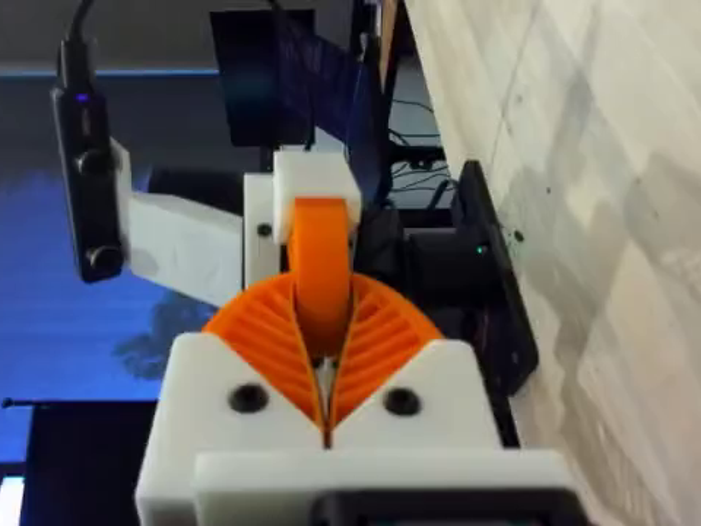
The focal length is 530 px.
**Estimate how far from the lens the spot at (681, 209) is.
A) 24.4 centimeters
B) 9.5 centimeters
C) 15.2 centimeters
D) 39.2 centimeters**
A

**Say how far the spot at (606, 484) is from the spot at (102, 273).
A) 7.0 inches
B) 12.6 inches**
B

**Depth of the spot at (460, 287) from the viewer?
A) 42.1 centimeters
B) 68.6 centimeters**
A

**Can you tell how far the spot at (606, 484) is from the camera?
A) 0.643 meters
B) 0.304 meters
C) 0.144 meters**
B

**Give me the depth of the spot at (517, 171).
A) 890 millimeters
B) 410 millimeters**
B

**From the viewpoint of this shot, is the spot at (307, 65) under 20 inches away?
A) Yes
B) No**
B

